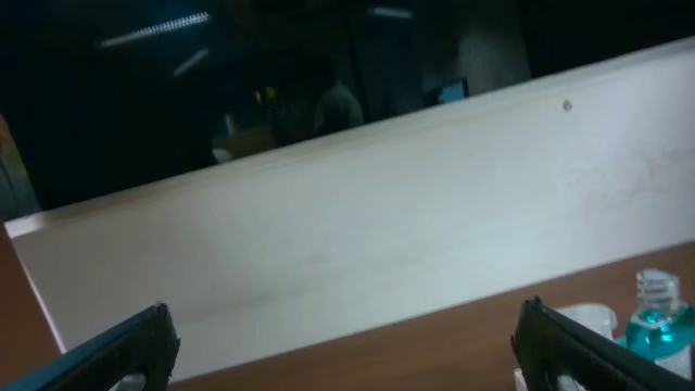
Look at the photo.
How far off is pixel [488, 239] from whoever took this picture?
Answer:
Somewhere near 69.1 cm.
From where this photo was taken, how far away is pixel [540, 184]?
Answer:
Depth: 67.9 cm.
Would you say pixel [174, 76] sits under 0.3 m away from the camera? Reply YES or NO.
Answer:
NO
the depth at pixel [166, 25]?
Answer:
About 65.1 cm from the camera.
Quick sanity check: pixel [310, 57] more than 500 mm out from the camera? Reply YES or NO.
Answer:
YES
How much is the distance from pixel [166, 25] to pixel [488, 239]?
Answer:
I get 73.5 cm.
